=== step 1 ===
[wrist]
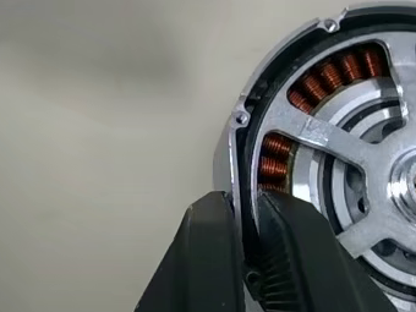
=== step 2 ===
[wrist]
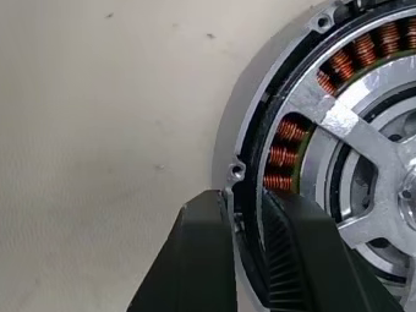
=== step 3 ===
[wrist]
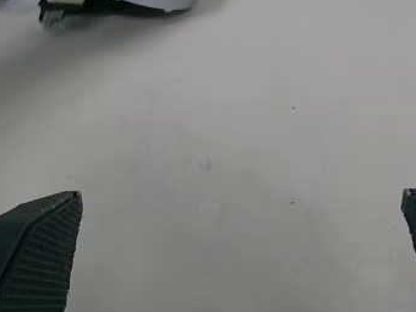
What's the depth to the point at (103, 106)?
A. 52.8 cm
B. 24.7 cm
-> B.
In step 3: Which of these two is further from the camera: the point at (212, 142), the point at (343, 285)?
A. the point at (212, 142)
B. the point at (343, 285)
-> A.
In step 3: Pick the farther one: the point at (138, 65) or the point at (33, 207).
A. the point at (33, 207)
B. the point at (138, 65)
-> B.
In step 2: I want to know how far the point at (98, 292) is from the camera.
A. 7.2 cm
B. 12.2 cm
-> B.
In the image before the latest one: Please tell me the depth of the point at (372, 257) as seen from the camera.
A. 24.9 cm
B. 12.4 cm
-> B.
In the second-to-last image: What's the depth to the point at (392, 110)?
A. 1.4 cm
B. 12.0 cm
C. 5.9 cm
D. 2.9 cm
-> B.
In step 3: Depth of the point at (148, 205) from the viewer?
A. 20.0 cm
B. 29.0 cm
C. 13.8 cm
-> A.
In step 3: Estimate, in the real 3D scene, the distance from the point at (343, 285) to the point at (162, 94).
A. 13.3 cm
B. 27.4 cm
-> A.
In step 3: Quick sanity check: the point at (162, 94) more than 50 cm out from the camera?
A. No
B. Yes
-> A.
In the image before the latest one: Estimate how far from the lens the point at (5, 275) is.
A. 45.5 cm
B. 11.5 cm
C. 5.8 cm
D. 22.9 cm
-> B.
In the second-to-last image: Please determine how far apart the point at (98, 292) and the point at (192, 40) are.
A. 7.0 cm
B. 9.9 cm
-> A.
